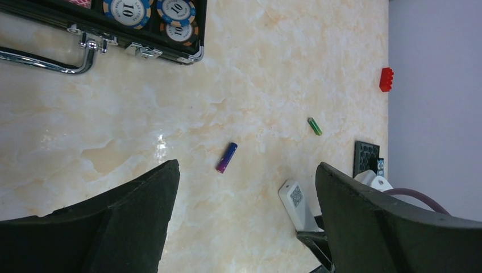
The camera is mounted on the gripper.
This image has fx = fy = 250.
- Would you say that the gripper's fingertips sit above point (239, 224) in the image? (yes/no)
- yes
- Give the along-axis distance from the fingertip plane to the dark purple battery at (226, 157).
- 11cm
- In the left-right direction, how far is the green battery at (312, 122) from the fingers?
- 13cm to the right
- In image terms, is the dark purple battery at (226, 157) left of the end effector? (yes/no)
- yes
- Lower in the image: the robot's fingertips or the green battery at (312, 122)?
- the robot's fingertips
